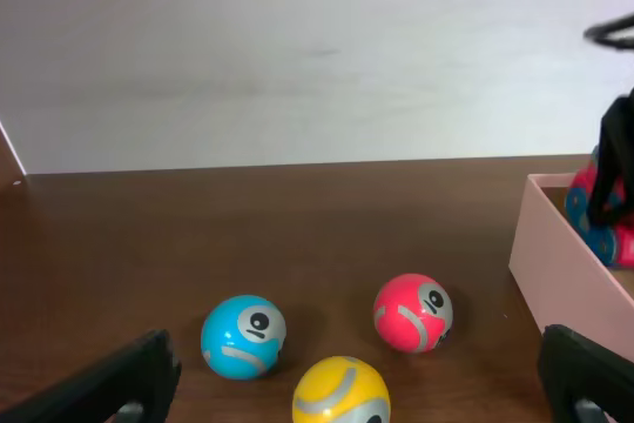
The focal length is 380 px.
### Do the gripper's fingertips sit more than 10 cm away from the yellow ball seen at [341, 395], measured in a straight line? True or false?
true

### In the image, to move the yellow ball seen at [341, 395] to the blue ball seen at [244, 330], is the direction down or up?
up

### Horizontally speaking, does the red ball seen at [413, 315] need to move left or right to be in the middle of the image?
left

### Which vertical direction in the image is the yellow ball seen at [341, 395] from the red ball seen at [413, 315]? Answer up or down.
down

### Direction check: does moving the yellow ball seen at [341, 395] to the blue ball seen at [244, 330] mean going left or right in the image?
left

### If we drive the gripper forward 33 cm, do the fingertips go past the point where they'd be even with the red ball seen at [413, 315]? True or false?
true

